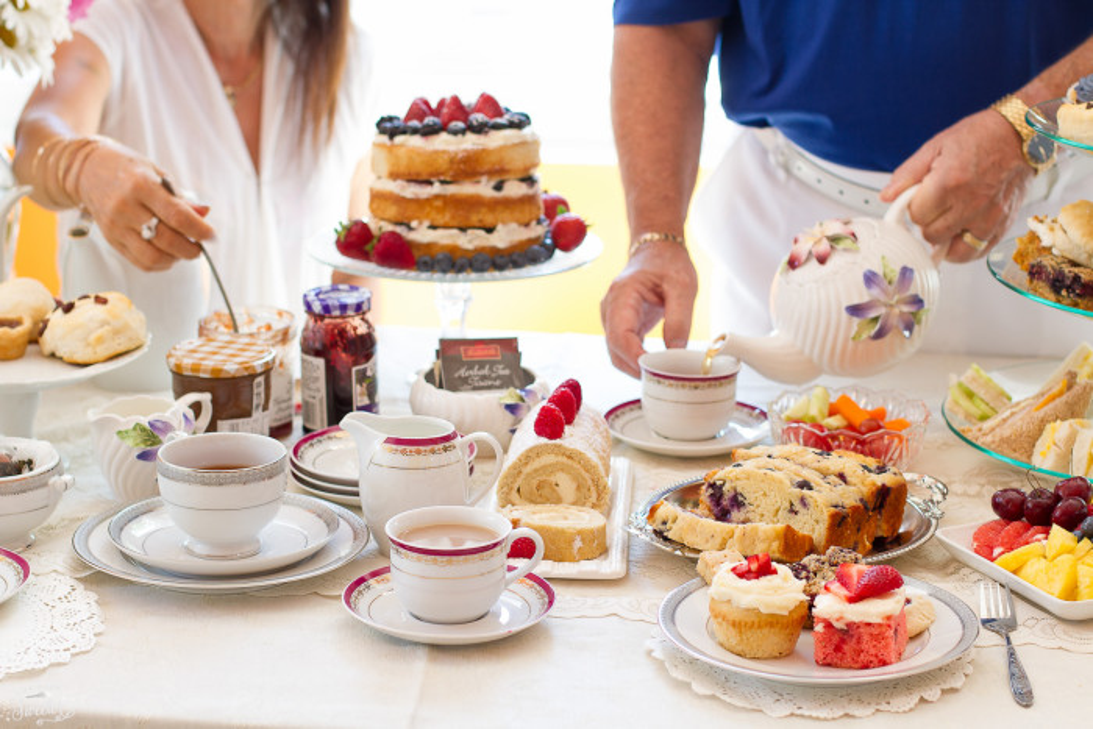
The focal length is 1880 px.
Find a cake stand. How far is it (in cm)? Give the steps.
Position in the image: (455, 283)
Opposite edges: (308, 252), (595, 258)
Span in the image = √((595 - 308)² + (258 - 252)²) = 287 px
True span ≈ 27.2 cm
Depth = focal length × true span / span in the image = 1880 × 27.2 / 287 = 178.2 cm
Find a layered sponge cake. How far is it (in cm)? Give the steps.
Position in the image: (459, 181)
Opposite edges: (377, 130), (545, 233)
Span in the image = √((545 - 377)² + (233 - 130)²) = 197 px
True span ≈ 18.3 cm
Depth = focal length × true span / span in the image = 1880 × 18.3 / 197 = 174.6 cm
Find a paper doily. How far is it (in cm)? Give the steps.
Position in the image: (808, 695)
Opposite edges: (651, 654), (961, 686)
Span in the image = √((961 - 651)² + (686 - 654)²) = 312 px
True span ≈ 19.7 cm
Depth = focal length × true span / span in the image = 1880 × 19.7 / 312 = 118.7 cm
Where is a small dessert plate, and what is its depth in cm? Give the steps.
Position in the image: (801, 659)
Opposite edges: (661, 628), (970, 647)
Span in the image = √((970 - 661)² + (647 - 628)²) = 310 px
True span ≈ 20.0 cm
Depth = focal length × true span / span in the image = 1880 × 20.0 / 310 = 121.3 cm
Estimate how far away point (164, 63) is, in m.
2.190
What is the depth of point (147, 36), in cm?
216.9
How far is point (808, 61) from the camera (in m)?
1.830
